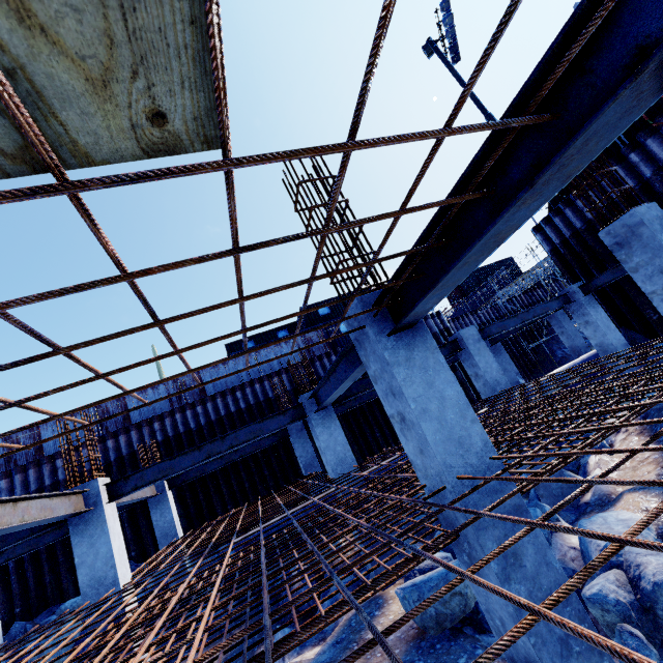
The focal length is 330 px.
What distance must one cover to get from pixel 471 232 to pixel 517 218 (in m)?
0.33

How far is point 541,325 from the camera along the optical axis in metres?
28.2

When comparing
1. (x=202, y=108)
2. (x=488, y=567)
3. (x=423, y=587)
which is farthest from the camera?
(x=423, y=587)

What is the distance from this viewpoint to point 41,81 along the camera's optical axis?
2.72 ft

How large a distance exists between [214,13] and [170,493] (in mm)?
13334

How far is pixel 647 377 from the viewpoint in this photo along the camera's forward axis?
338 cm

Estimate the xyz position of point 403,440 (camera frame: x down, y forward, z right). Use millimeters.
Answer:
(1184, 3592, 780)

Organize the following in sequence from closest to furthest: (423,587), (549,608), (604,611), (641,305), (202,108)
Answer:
(202,108)
(549,608)
(604,611)
(423,587)
(641,305)

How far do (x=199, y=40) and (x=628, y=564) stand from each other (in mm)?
6659

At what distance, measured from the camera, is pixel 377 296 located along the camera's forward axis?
3607 millimetres

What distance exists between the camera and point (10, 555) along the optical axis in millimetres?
9820

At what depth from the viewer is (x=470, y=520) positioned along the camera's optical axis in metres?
2.11

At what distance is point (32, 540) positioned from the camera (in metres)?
10.0

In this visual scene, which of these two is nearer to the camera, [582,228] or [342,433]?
[342,433]

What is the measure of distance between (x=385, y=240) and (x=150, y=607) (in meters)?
4.61

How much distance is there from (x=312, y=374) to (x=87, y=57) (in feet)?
26.0

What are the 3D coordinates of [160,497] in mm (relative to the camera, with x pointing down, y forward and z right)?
(5451, 10867, -5620)

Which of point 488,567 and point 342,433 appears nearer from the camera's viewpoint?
point 488,567

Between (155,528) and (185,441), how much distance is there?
555 centimetres

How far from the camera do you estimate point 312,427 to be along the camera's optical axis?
8.03m

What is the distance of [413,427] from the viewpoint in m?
3.28

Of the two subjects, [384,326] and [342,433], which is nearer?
[384,326]

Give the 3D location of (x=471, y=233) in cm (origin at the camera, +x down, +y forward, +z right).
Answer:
(-66, 223, 95)
